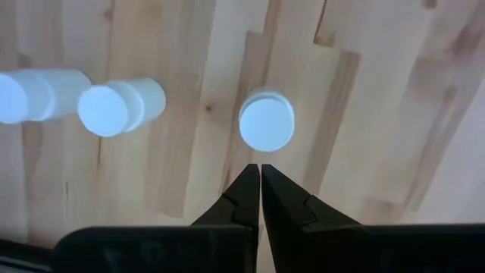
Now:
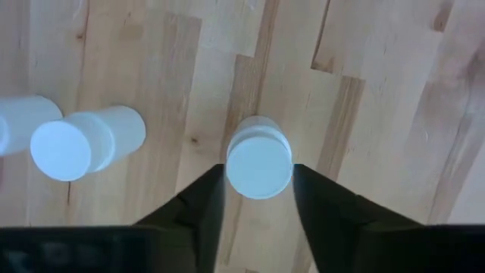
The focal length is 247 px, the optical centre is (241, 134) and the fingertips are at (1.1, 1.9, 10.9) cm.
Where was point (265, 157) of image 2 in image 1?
[273, 115]
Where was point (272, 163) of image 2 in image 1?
[278, 120]
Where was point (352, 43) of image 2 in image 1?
[351, 19]
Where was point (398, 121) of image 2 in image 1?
[390, 92]
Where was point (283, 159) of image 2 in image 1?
[287, 116]
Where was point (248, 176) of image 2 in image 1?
[258, 131]
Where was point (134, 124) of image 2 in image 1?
[156, 93]
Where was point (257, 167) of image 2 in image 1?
[266, 123]
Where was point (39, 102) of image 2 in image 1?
[74, 74]
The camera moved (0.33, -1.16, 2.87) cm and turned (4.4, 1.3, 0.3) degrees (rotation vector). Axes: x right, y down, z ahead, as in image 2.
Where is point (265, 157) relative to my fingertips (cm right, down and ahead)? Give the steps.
Same point in image 1: (273, 115)
Lens distortion: small
With the camera's turn undone = (273, 115) rotated by (-4.4, -1.3, -0.3) degrees = (267, 134)
Disparity in y = 134 − 157 = -23 px
Pixels from centre = 134 − 134 = 0 px
Depth = (focal length × move down − pixels from centre × move ahead) ÷ disparity = (247 × (-1.16) − 0 × 2.87) ÷ (-23) = (-286.52 − 0) ÷ (-23) = -286.52 ÷ (-23) = 12.5 cm
Right of the camera = (x − centre x) × depth ÷ focal length = (265 − 241) × 12.5 ÷ 247 = 1.2 cm
Down from the camera = (y − centre y) × depth ÷ focal length = (157 − 134) × 12.5 ÷ 247 = 1.2 cm
From the fingertips = (right, down, depth) − fingertips = (1.2, 1.2, 12.5) − (1.1, 1.9, 10.9) = (0.1, -0.7, 1.6) cm
Between the fingers? no
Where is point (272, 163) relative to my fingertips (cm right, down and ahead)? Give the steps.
Same point in image 1: (278, 120)
Lens distortion: small
With the camera's turn undone = (278, 120) rotated by (-4.4, -1.3, -0.3) degrees = (272, 139)
Disparity in y = 139 − 163 = -24 px
Pixels from centre = 139 − 134 = 5 px
Depth = (focal length × move down − pixels from centre × move ahead) ÷ disparity = (247 × (-1.16) − 5 × 2.87) ÷ (-24) = (-286.52 − 14.35) ÷ (-24) = -300.87 ÷ (-24) = 12.5 cm
Right of the camera = (x − centre x) × depth ÷ focal length = (272 − 241) × 12.5 ÷ 247 = 1.6 cm
Down from the camera = (y − centre y) × depth ÷ focal length = (163 − 134) × 12.5 ÷ 247 = 1.5 cm
From the fingertips = (right, down, depth) − fingertips = (1.6, 1.5, 12.5) − (1.1, 1.9, 10.9) = (0.5, -0.4, 1.6) cm
Between the fingers? no
